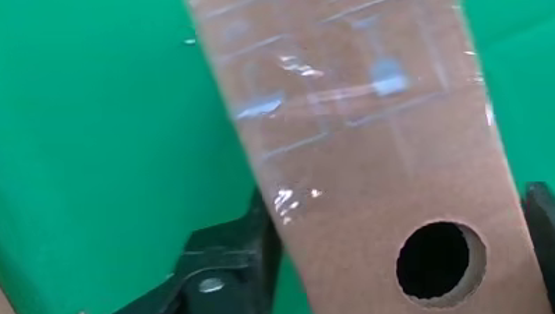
The segment joining the surface at 64,290 and the surface at 530,69 has a length of 263 mm.
The camera is separated from the surface at 109,204 by 312 mm.
Along the camera's viewing axis, the surface at 529,50 is 298 mm out.
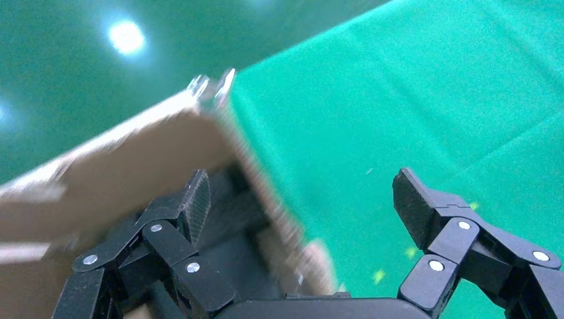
The segment joining the surface at 348,193 and the surface at 330,250 has a length of 80 mm.
The camera is separated from the surface at 442,106 by 434 mm.
Along the camera's viewing axis, the surface at 251,203 is 367 mm out.
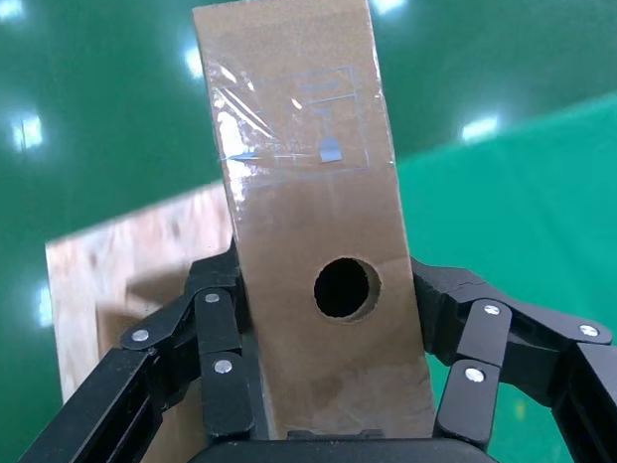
The segment joining the surface at 10,329 and the surface at 124,79 has a length of 386 mm.
The camera is separated from the surface at 124,79 by 625 mm.
Along the camera's viewing axis, the surface at 10,329 is 555 mm out.
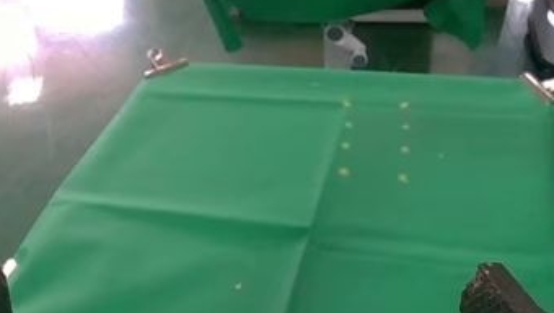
The segment joining the surface at 352,137 and the surface at 413,170 has a length of 87 mm.
The camera is separated from the surface at 452,194 by 789 mm.
Along the camera's viewing axis, the surface at 413,170 is 823 mm out.
